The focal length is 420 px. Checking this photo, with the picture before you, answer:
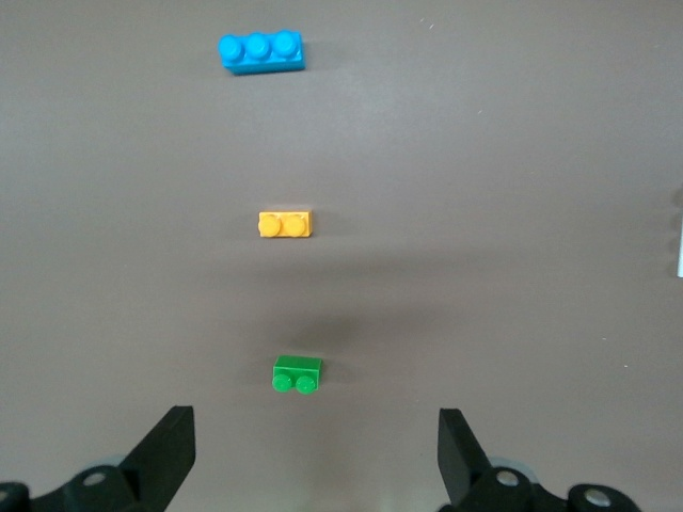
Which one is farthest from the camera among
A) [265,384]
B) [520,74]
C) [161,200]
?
[265,384]

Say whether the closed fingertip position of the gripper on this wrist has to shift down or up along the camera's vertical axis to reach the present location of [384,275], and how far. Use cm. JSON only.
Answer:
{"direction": "up", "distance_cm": 4.1}

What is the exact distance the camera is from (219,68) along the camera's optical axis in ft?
1.704

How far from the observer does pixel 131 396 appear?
0.621 meters

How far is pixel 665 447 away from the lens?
613 millimetres

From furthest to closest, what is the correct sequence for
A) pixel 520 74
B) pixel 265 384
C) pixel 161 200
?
pixel 265 384
pixel 161 200
pixel 520 74

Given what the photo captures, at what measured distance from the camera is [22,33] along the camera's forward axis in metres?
0.517

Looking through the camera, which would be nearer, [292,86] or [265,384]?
[292,86]

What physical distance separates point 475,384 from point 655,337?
10.21 inches

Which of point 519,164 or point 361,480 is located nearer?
point 519,164

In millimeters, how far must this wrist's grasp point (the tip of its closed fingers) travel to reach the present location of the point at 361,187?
415

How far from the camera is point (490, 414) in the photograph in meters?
0.610

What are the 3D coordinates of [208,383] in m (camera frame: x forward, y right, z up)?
(0.613, -0.202, -0.183)

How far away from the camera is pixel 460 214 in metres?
0.550

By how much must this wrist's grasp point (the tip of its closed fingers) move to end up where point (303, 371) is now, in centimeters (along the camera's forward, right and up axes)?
(40.1, -4.6, -9.0)

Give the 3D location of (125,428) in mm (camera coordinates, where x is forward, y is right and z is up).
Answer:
(633, -339, -259)

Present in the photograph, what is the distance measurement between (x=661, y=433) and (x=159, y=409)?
2.466 ft

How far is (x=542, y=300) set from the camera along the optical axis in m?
0.571

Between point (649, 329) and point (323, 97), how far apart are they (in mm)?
549

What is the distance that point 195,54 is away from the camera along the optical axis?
51.7 centimetres

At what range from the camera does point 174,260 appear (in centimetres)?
57.4

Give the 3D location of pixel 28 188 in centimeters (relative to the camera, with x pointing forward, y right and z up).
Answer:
(55.8, -43.1, 9.9)

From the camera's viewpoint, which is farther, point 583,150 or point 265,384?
point 265,384

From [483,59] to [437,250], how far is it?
0.246 meters

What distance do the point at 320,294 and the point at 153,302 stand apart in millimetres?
241

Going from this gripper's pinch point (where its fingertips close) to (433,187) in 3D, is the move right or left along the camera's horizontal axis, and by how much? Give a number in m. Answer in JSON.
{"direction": "right", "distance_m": 0.127}

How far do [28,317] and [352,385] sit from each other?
48.5 centimetres
